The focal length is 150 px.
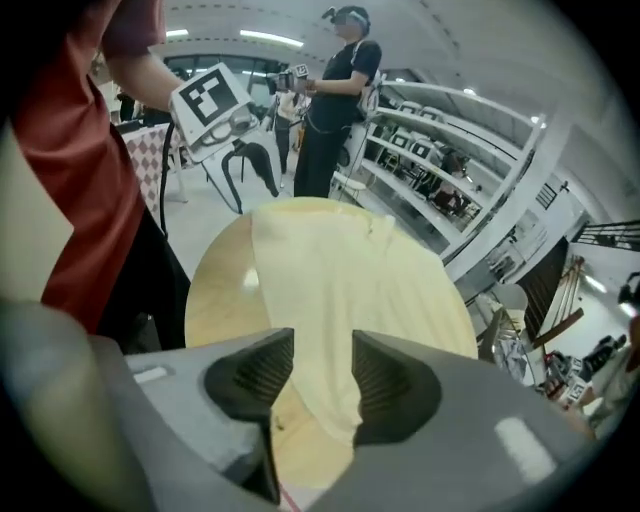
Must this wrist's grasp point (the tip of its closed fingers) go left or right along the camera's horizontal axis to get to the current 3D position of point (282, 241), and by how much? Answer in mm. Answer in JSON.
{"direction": "left", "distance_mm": 65}

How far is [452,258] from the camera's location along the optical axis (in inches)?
59.21

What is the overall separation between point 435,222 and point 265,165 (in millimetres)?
1579

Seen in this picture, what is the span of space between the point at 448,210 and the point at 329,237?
247.5cm

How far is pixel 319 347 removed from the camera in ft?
0.566

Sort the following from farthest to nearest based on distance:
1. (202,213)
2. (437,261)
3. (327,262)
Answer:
1. (202,213)
2. (437,261)
3. (327,262)

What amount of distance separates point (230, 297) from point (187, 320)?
6.3 centimetres

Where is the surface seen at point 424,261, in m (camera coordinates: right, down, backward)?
(0.296, 0.017, -0.383)

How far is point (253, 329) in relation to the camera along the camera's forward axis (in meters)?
0.165

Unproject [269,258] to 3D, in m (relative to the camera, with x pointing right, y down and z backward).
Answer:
(-0.085, 0.005, -0.239)

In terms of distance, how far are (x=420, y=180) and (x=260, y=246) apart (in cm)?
248.0

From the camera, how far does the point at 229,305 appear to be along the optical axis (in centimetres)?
17.2

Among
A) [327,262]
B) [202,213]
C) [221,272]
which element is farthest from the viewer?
[202,213]

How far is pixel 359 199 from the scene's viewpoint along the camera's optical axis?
6.993 ft

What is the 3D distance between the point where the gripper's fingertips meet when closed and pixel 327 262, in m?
0.170

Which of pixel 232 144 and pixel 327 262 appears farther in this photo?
pixel 327 262

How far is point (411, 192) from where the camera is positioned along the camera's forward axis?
165.1 cm

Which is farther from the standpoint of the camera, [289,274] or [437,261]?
[437,261]

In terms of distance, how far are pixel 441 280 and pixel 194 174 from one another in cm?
278.2

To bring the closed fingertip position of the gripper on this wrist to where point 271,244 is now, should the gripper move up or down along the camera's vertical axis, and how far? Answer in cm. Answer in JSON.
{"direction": "up", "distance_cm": 7.3}

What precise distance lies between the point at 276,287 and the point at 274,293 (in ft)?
0.033

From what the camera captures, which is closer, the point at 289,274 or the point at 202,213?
the point at 289,274

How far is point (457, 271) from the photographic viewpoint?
4.684 ft

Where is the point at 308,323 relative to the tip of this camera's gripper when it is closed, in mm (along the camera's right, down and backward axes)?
(-10, 37, -83)

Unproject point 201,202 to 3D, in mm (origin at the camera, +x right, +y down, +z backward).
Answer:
(-1280, -567, -1308)

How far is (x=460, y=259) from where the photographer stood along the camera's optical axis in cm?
138.0

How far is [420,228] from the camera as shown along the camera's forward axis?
206.2 cm
